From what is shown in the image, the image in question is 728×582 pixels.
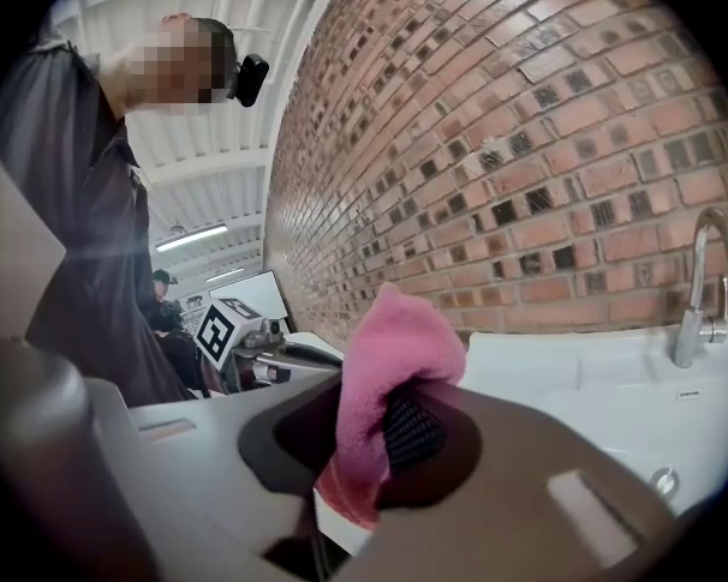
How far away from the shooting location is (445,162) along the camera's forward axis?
1.231ft

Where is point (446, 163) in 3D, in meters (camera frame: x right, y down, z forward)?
(0.208, -0.317, 0.374)

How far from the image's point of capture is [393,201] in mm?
555

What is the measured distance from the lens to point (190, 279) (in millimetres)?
3723

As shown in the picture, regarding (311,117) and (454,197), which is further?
(311,117)

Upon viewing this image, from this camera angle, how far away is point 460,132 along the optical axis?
0.310 meters

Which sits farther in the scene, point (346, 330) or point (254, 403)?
point (346, 330)

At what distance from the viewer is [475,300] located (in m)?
0.451

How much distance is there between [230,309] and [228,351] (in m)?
0.053

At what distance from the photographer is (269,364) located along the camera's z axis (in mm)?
175

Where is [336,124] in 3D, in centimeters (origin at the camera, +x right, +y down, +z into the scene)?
(-11.7, -73.4, 61.7)

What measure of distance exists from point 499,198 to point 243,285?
3.625 meters

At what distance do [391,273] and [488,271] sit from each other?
36.1cm

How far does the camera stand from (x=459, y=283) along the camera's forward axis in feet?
1.558

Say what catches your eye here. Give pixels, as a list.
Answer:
- pink cloth (388, 365)

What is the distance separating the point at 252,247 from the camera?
165.20 inches

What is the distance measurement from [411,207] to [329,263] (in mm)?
716

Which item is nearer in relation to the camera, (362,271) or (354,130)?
(354,130)
